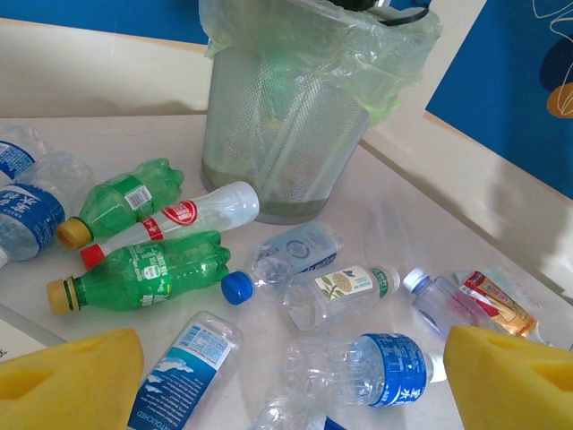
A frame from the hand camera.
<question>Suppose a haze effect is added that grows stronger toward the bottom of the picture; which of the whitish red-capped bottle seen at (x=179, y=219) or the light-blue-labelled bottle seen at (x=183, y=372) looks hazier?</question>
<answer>the light-blue-labelled bottle</answer>
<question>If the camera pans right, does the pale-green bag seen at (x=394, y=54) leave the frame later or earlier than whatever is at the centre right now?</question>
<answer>later</answer>
